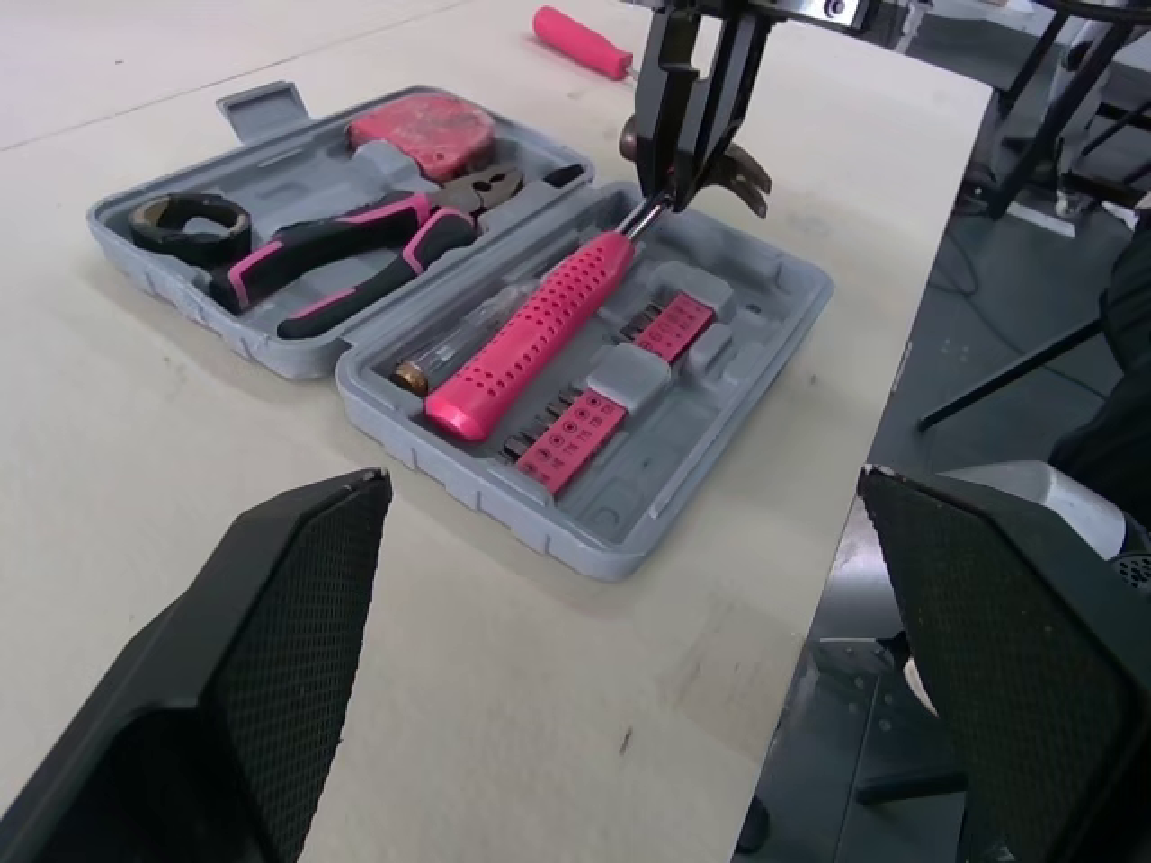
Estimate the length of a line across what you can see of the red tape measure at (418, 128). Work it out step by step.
Real span: about 6.2 cm
Edges: (373, 109), (488, 157)
Apparent span = sqrt((488 - 373)^2 + (157 - 109)^2) = 125 px
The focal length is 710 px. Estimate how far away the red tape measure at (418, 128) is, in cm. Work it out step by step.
Depth = focal length * real span / apparent span = 710 * 6.2 / 125 = 35.2 cm
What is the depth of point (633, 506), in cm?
21.7
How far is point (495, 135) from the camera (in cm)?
35.7
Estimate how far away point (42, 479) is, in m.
0.201
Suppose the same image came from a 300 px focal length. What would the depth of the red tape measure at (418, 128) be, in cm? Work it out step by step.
Depth = focal length * real span / apparent span = 300 * 6.2 / 125 = 14.9 cm
